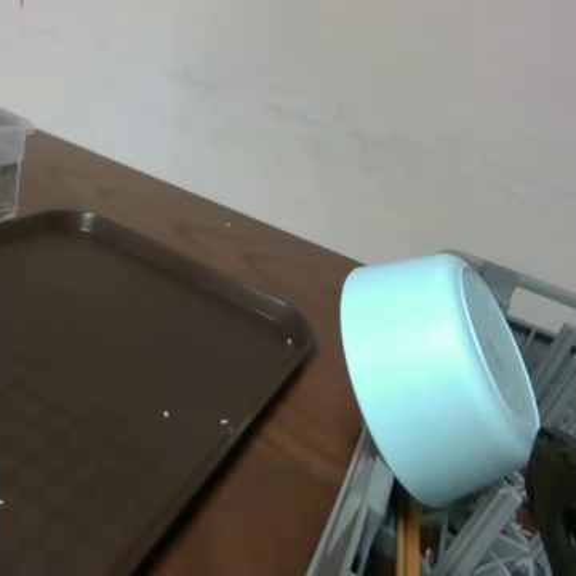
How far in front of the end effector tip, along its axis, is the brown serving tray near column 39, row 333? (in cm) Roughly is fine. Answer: 25 cm ahead.
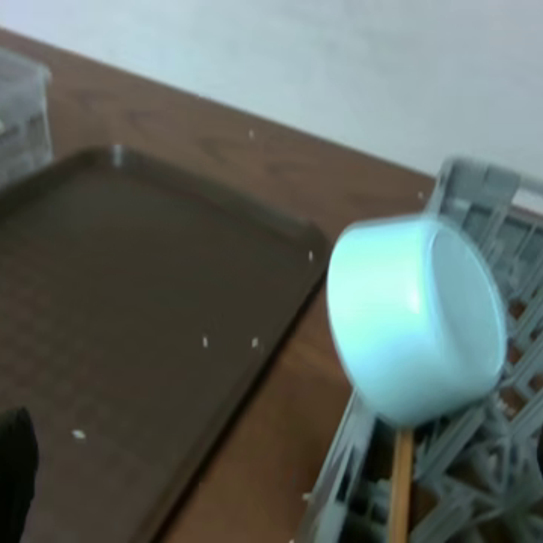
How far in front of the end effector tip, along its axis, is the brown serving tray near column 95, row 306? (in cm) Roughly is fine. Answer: 27 cm ahead.
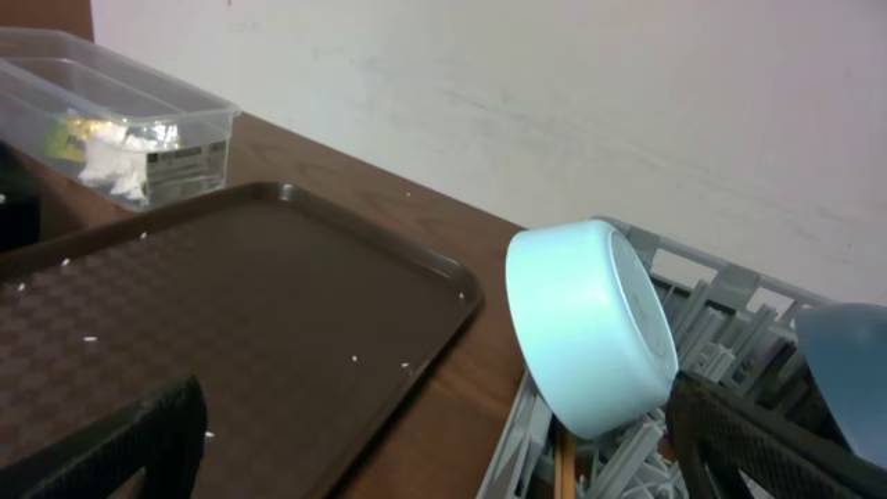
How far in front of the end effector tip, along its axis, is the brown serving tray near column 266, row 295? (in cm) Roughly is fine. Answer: 25 cm ahead.
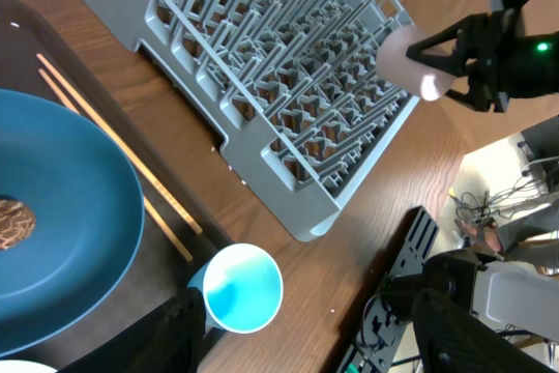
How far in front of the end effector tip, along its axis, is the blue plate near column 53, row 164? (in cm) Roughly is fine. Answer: 21 cm ahead.
